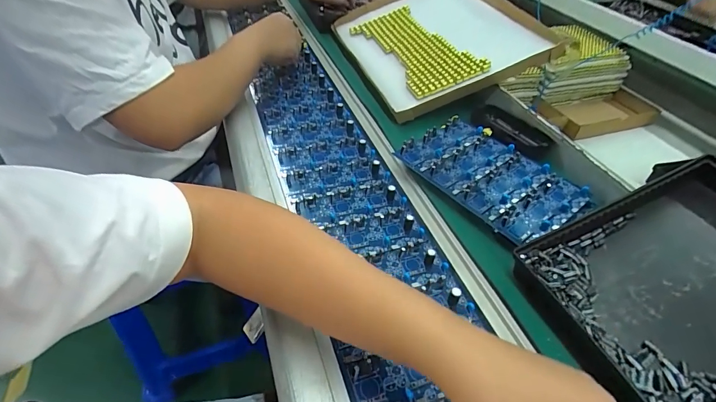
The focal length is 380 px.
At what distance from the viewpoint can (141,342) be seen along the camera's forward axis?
2.563ft

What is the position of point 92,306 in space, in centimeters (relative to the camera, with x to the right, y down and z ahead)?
(-15.8, 6.3, 22.5)

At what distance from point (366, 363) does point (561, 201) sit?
0.272 meters

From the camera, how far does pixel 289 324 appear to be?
0.320m

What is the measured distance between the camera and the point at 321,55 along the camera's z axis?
0.638m

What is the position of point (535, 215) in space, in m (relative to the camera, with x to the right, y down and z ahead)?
(0.184, 0.015, 0.391)

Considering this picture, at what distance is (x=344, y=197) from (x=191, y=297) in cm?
80.5

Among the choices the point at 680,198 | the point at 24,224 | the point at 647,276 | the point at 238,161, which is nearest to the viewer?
the point at 24,224

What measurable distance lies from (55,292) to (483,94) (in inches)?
19.82

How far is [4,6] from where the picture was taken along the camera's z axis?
339mm

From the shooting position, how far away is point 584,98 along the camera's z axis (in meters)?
0.771

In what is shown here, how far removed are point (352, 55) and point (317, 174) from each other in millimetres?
274

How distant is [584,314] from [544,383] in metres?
0.147

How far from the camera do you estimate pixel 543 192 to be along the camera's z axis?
414mm

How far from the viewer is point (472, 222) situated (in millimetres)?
397

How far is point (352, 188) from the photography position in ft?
1.448

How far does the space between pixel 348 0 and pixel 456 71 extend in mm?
279

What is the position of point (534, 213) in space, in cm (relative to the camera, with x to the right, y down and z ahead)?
(18.5, 1.3, 39.5)

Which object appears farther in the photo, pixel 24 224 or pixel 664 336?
pixel 664 336

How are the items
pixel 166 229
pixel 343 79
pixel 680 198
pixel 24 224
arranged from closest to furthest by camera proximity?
pixel 24 224 → pixel 166 229 → pixel 680 198 → pixel 343 79

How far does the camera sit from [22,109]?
48.0 centimetres

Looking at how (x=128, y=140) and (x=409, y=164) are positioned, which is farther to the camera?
(x=128, y=140)

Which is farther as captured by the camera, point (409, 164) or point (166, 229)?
point (409, 164)
